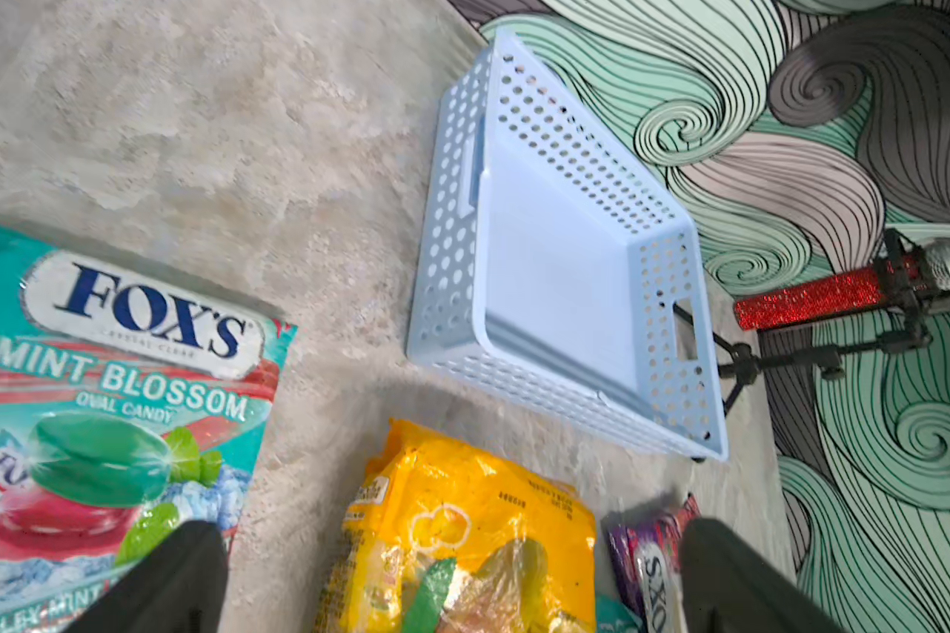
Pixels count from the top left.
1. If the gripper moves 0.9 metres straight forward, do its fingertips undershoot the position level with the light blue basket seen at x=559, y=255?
No.
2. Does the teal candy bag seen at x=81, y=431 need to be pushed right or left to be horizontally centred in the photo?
right
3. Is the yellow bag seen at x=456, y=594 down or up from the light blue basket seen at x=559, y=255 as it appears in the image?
down
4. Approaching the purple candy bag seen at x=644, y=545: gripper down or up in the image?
down
